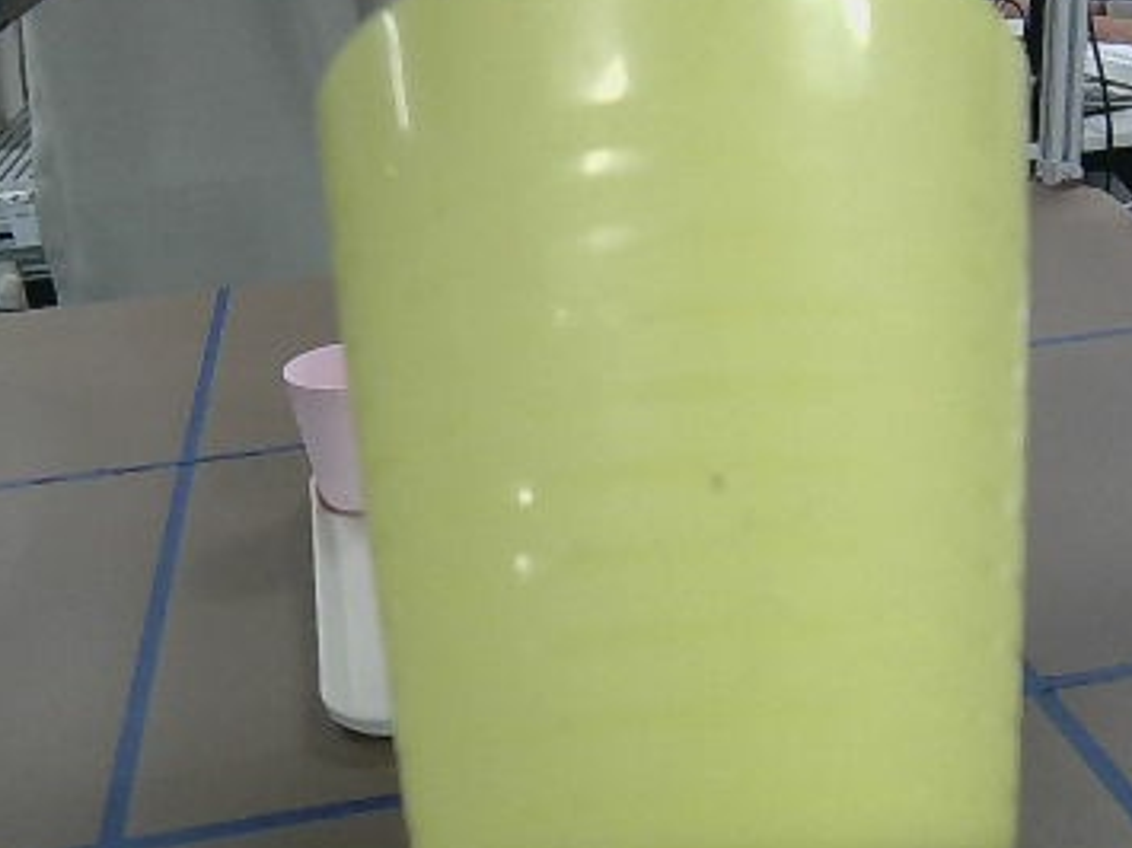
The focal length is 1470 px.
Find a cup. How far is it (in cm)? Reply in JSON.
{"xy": [677, 530], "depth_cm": 14.9}
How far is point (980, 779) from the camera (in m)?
0.16
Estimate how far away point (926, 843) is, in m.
0.15
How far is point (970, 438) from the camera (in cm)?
16.2
